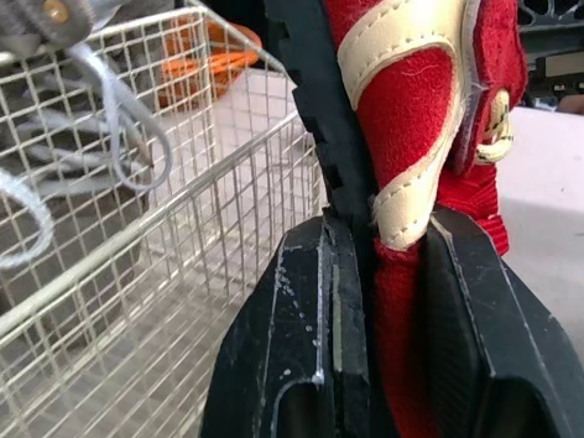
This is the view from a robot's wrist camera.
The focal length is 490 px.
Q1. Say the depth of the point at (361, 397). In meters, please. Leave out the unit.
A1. 0.062

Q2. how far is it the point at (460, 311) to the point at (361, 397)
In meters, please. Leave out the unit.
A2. 0.017

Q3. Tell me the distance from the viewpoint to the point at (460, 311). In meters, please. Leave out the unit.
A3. 0.063

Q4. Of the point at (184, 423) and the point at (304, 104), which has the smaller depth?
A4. point at (304, 104)

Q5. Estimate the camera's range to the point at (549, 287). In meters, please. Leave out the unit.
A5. 0.334

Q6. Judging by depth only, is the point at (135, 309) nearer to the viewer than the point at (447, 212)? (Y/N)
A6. N

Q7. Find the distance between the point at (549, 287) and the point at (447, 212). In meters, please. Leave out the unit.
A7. 0.299

